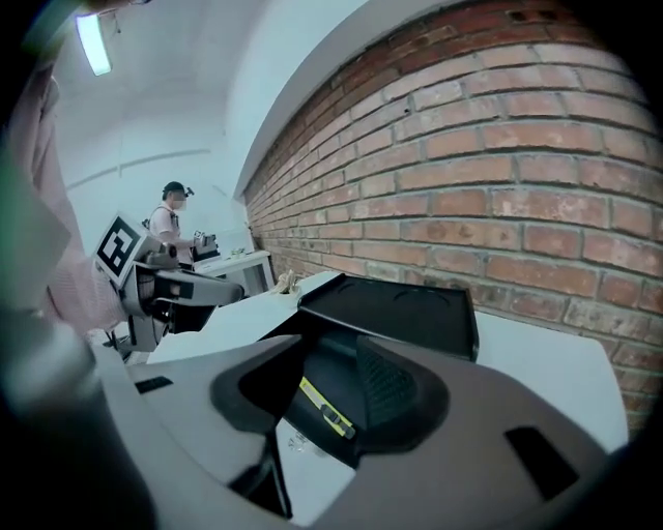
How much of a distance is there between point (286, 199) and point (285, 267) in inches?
18.38

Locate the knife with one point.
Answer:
(326, 411)

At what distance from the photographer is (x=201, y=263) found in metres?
1.11

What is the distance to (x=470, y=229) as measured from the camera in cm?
23.2

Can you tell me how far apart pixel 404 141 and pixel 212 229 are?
2.00 meters

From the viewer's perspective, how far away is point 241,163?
895 millimetres

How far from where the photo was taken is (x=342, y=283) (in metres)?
0.31

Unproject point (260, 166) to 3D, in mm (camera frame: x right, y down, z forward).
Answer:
(-549, -725, 1012)

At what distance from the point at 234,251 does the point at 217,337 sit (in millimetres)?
1050

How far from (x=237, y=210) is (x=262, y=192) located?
0.88 meters

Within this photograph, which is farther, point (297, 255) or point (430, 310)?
point (297, 255)

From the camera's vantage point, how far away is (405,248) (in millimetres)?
353

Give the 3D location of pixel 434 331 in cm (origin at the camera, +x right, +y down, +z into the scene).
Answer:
(11.4, 7.9, 14.8)

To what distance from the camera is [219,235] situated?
43.78 inches

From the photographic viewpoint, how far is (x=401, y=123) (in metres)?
0.27

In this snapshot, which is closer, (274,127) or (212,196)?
(274,127)

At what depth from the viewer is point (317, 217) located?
0.61 meters
